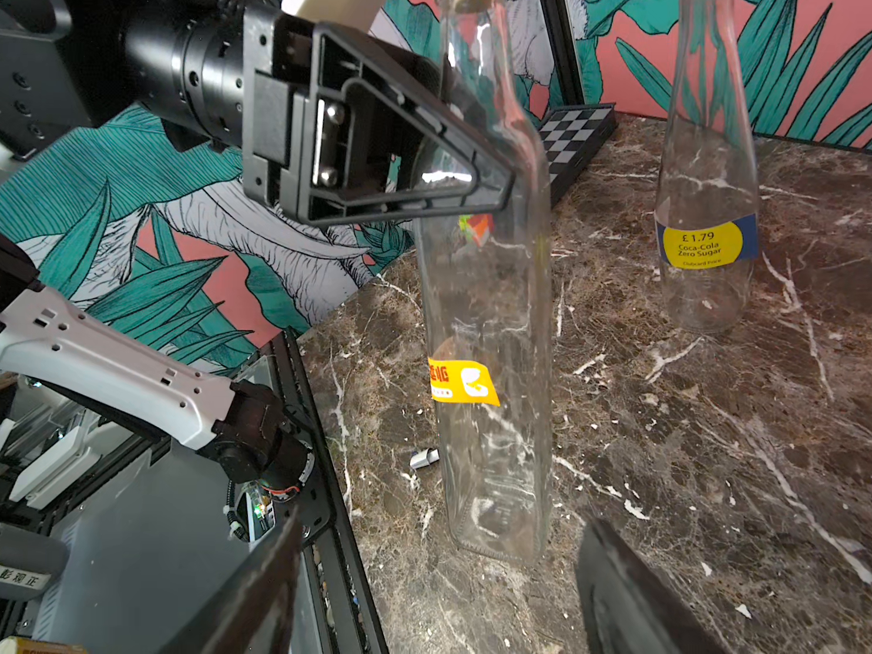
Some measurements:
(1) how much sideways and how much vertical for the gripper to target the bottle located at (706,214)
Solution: right by 21.0 cm; up by 1.3 cm
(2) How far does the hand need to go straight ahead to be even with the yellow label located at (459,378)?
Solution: 8.2 cm
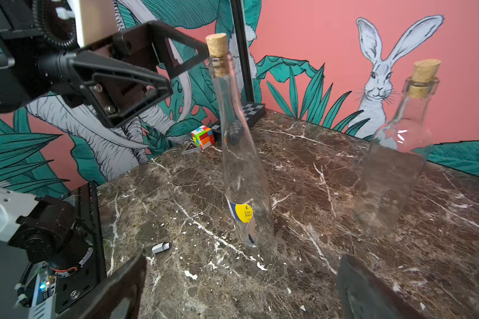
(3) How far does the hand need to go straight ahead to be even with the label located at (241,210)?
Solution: 15.4 cm
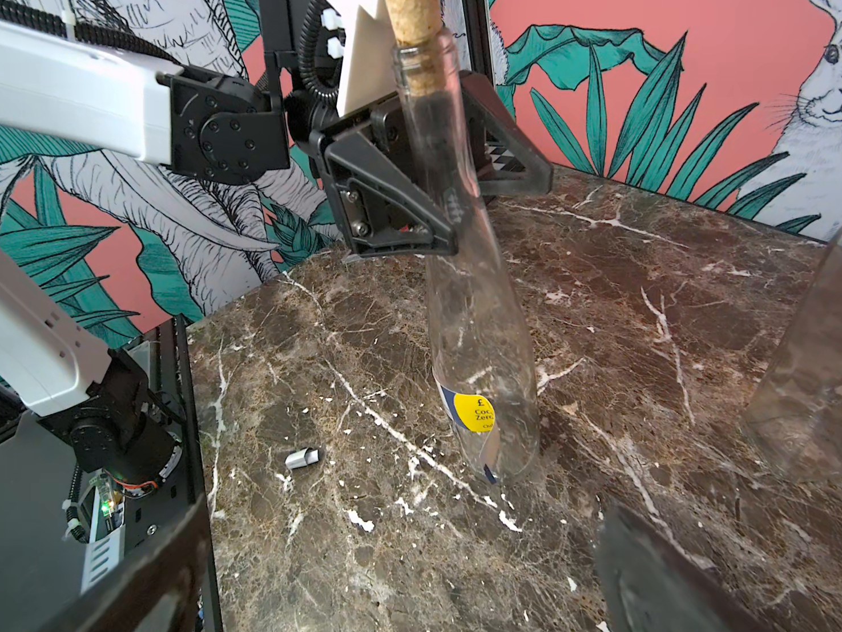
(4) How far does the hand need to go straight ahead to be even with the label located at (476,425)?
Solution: 13.9 cm
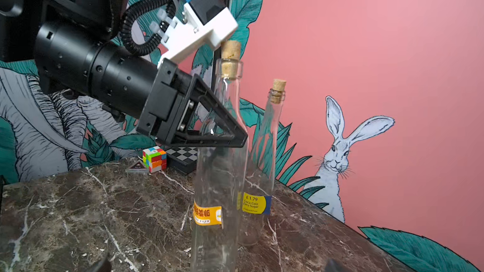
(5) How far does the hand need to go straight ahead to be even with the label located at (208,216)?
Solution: 11.4 cm
